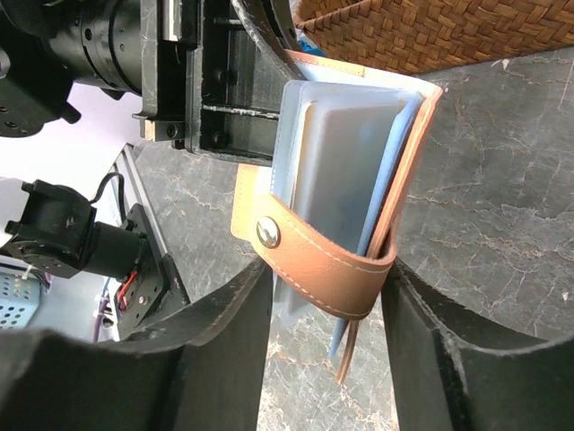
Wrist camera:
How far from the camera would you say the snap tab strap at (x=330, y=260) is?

About 11.1 cm

